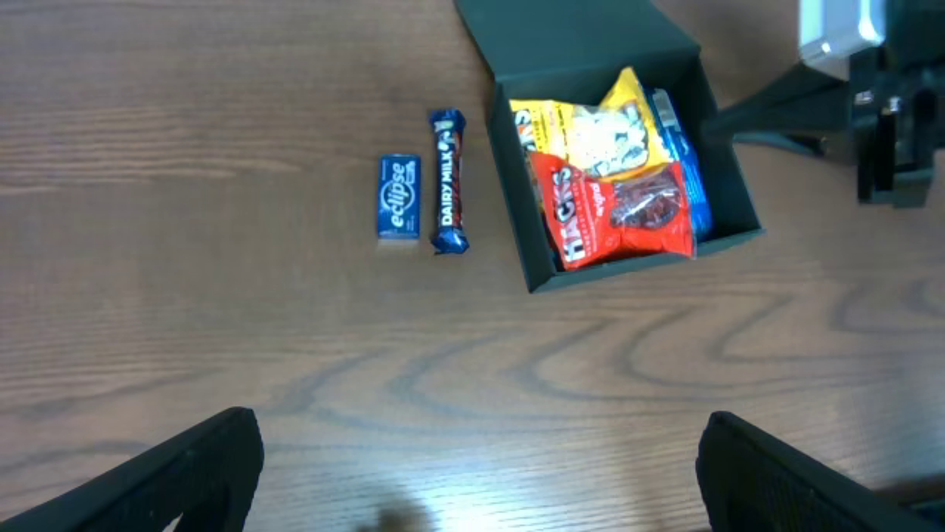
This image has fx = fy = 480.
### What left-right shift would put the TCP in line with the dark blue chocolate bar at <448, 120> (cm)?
Roughly 2.7 centimetres left.

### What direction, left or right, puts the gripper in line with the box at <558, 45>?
Right, that's it.

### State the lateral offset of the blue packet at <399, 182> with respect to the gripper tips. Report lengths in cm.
It's 7.1 centimetres left.

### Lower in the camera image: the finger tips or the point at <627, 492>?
In the camera image, the point at <627, 492> appears lower than the finger tips.

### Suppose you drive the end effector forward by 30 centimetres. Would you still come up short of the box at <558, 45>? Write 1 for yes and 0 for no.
1

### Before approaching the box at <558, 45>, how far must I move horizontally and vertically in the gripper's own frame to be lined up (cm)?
You'd move 7.8 centimetres right and 6.1 centimetres up.

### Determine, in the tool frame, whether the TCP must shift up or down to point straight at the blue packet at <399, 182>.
Shift down.

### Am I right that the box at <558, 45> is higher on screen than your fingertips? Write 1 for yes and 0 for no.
1.

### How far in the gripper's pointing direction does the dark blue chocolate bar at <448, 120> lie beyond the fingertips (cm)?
40.9 centimetres forward.

